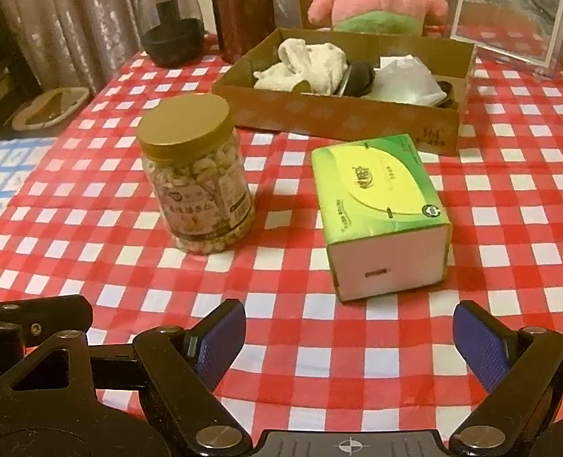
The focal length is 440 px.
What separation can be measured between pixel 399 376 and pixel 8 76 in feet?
8.446

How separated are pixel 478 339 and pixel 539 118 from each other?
21.87 inches

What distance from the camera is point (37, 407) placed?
64 millimetres

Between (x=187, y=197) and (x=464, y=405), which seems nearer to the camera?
(x=464, y=405)

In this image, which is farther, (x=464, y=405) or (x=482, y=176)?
(x=482, y=176)

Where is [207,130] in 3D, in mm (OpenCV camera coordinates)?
(-66, -85, 383)

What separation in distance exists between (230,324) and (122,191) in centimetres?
49.1

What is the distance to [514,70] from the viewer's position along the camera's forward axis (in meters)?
0.631

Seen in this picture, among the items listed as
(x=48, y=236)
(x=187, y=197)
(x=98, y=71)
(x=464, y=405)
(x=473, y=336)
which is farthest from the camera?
(x=98, y=71)

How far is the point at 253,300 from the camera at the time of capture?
40.7 cm

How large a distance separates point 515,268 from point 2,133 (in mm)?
2382

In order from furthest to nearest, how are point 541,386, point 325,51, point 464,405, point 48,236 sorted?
point 325,51 > point 48,236 > point 464,405 > point 541,386

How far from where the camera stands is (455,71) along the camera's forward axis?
2.042 ft

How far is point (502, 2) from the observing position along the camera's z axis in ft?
1.963

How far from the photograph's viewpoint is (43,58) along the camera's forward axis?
203.9 centimetres

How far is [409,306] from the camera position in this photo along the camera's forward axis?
371 mm

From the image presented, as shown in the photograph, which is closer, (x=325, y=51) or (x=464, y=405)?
(x=464, y=405)

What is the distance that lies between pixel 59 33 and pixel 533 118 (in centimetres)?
216.8

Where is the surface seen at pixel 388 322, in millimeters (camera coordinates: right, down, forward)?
(88, 80, 363)

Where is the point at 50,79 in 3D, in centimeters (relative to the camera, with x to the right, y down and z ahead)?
(-129.4, -77.8, 212.9)

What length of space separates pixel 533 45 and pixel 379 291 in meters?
0.512

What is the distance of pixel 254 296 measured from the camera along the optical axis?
1.344ft

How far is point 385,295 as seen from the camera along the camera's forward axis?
1.259 feet
